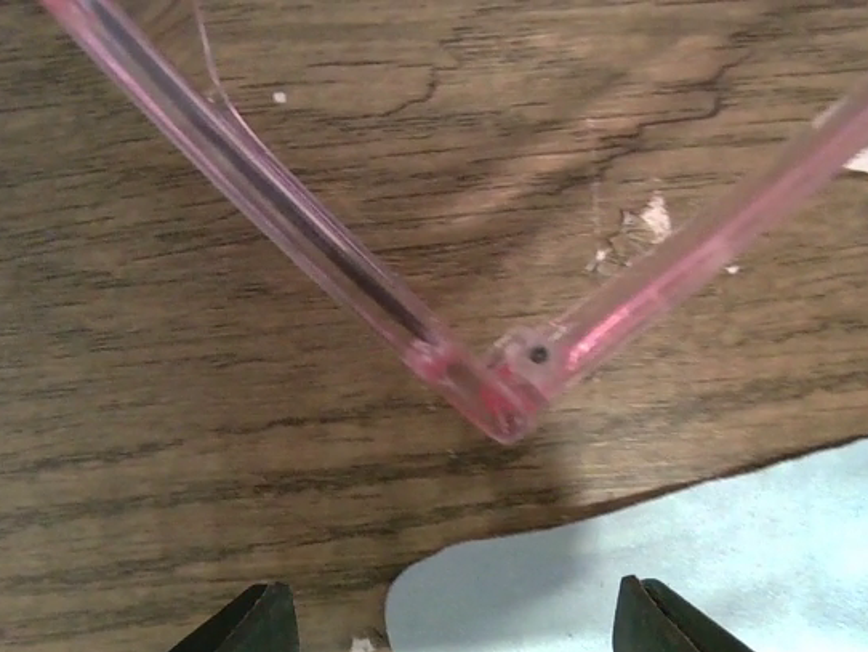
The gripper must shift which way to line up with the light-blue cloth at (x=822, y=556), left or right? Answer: Right.
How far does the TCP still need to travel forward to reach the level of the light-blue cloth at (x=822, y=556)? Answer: 1.8 centimeters.
